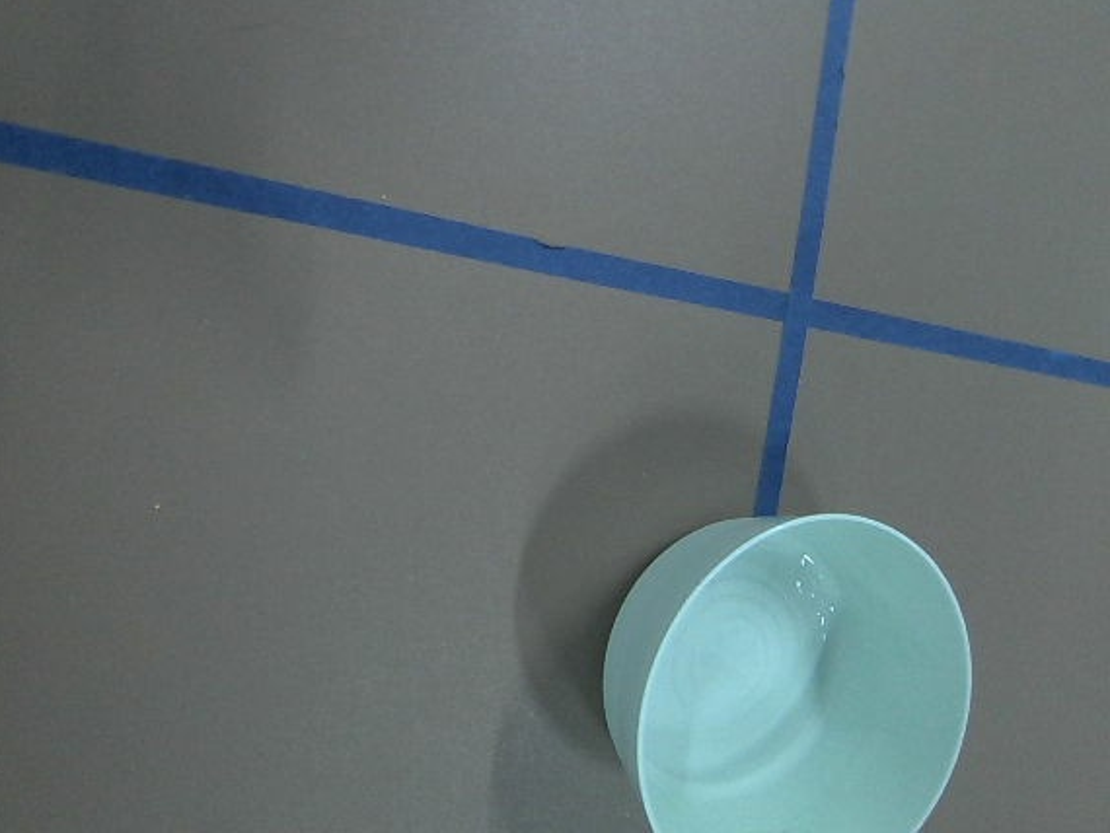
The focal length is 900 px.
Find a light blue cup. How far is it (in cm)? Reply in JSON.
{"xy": [787, 668], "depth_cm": 31.0}
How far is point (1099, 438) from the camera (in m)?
0.361
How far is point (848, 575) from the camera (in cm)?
30.0
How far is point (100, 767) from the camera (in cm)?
24.2
